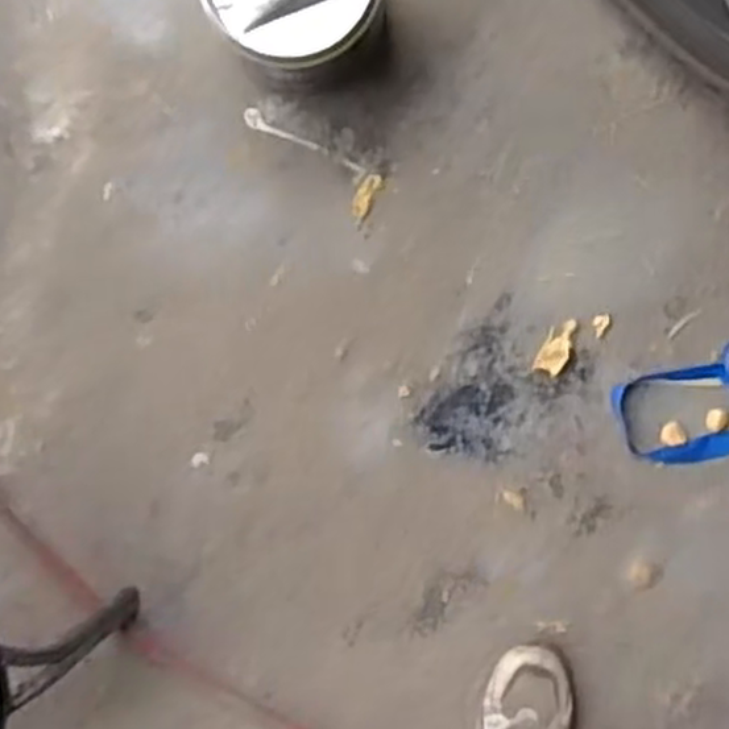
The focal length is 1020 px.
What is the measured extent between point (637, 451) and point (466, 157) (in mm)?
333

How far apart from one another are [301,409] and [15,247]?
12.38 inches

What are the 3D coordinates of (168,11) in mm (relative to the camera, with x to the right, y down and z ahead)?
(-183, -329, 960)

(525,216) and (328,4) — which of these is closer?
(328,4)

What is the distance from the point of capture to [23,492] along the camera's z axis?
1.01m

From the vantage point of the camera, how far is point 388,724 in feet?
3.34

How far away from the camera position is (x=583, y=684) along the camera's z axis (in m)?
1.03

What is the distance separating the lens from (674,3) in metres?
0.85

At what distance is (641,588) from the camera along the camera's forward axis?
3.361ft

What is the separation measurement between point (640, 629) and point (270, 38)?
669 millimetres

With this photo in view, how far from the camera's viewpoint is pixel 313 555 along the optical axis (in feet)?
3.33

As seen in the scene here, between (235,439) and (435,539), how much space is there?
22.2 centimetres

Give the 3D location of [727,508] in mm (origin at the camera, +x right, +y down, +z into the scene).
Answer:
(363, 144, 1015)

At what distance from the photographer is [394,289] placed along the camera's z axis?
0.99 metres

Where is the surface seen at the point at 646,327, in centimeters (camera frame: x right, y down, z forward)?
(27.7, -3.6, 99.5)

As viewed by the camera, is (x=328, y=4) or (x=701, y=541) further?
(x=701, y=541)

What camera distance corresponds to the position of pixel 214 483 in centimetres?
101.7

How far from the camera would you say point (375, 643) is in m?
1.02

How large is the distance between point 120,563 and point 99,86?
46.0 cm

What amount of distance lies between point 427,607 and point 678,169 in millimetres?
493
